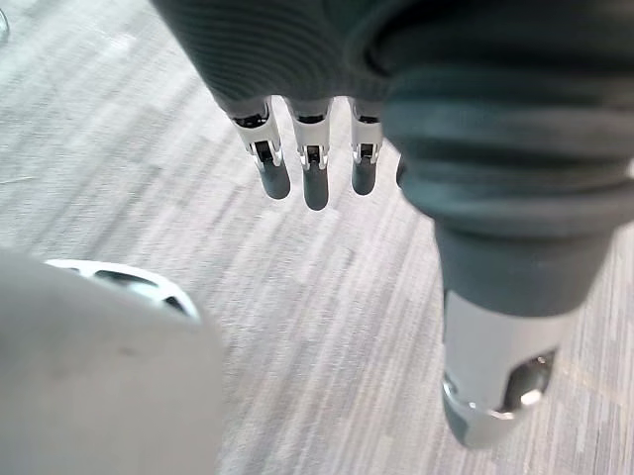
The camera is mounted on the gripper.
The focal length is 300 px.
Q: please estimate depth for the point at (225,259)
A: about 52.5 cm
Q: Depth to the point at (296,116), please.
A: about 12.5 cm
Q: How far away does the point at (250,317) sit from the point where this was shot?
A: about 52.3 cm
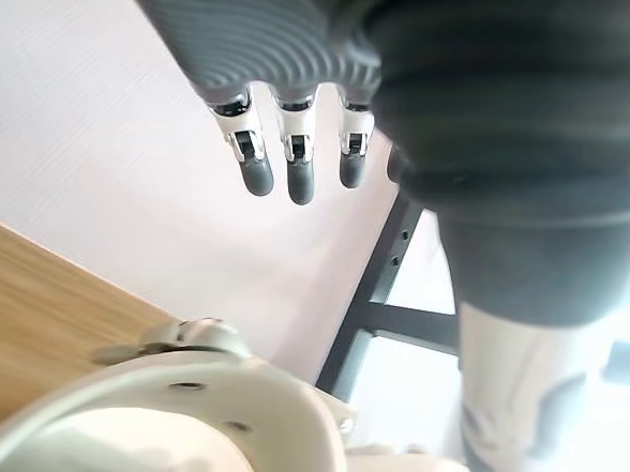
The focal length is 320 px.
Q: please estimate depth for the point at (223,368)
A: about 9.9 cm
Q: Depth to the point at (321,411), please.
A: about 10.5 cm
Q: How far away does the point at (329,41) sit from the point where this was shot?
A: about 6.1 cm
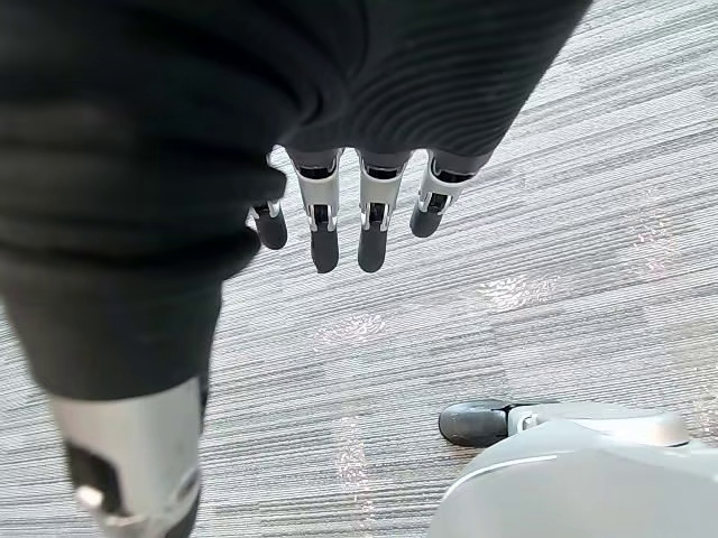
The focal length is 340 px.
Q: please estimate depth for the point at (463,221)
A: about 60.3 cm
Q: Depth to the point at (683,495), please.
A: about 12.9 cm
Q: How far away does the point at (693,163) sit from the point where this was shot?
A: about 51.5 cm
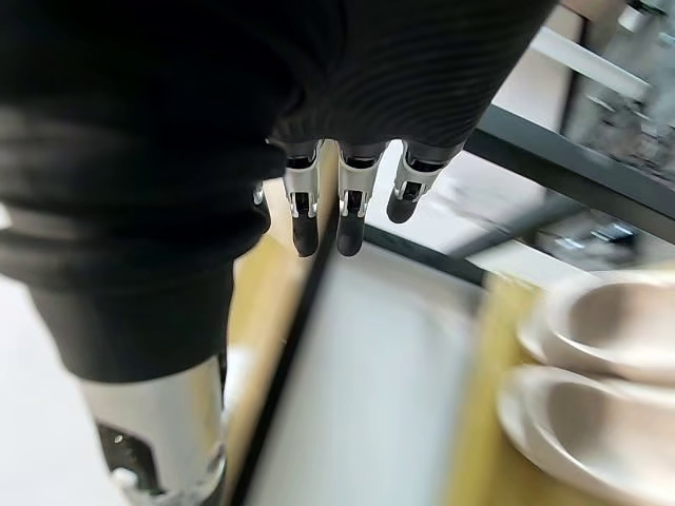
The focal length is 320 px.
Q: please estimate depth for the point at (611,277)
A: about 30.7 cm
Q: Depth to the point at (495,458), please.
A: about 41.2 cm
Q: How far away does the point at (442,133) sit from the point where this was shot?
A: about 7.4 cm
